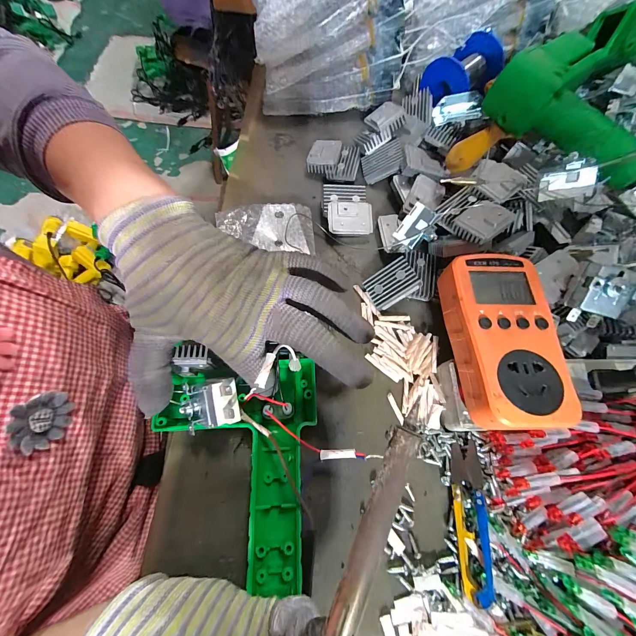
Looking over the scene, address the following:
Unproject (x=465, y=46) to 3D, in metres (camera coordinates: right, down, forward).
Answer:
(0.172, -0.315, 0.330)

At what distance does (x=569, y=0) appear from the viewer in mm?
324

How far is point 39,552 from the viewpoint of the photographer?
166 mm

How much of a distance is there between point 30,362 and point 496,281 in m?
0.323

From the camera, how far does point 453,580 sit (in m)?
0.197

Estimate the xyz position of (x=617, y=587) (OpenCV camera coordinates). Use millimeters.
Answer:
(173, 156, 164)

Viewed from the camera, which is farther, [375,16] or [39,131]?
[375,16]

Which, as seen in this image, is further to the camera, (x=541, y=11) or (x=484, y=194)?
(x=541, y=11)

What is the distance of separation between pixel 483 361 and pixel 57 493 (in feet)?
0.949

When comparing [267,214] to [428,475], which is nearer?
[428,475]

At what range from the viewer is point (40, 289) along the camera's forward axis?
19.2 cm

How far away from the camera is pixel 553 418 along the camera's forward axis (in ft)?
0.576

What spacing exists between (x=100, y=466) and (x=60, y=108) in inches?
10.72

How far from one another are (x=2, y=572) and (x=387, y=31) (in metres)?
0.521

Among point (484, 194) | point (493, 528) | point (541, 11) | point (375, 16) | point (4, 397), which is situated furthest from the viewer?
point (541, 11)

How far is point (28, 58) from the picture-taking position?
0.685 ft

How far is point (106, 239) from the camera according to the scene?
0.579ft

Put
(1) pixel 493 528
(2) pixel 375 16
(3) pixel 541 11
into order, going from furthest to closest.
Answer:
(3) pixel 541 11, (2) pixel 375 16, (1) pixel 493 528

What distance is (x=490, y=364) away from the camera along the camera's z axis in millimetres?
189

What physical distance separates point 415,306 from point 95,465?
30.6 cm

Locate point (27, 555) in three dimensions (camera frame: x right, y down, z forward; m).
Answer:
(-0.163, 0.133, 0.159)

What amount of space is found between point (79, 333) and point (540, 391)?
0.324 metres

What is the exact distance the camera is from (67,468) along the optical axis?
0.189 m
